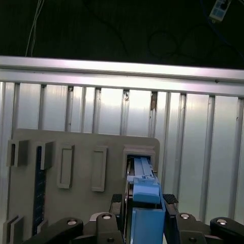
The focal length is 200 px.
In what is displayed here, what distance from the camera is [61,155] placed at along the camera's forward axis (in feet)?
0.899

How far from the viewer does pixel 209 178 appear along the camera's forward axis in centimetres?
27.5

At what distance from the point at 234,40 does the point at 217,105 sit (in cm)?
101.8

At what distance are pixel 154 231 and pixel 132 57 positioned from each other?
1.084m

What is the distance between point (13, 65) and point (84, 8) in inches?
40.21

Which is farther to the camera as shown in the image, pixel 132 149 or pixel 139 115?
pixel 139 115

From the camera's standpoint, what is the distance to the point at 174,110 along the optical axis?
281 millimetres

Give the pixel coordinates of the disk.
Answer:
(147,220)

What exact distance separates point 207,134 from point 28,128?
0.256m

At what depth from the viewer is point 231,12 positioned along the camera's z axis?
1.071m

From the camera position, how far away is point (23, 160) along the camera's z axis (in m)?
0.277

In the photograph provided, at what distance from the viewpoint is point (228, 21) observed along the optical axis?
107.3 cm

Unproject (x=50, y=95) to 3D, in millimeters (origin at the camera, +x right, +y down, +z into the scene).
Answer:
(-102, -38, 295)

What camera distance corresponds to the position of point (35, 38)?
1.178 metres

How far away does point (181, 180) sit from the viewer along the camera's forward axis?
0.278 metres

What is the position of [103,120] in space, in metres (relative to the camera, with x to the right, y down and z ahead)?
(-0.025, -0.002, 0.288)

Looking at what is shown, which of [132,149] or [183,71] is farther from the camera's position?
[183,71]

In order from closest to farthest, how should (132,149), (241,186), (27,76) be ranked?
(132,149), (241,186), (27,76)
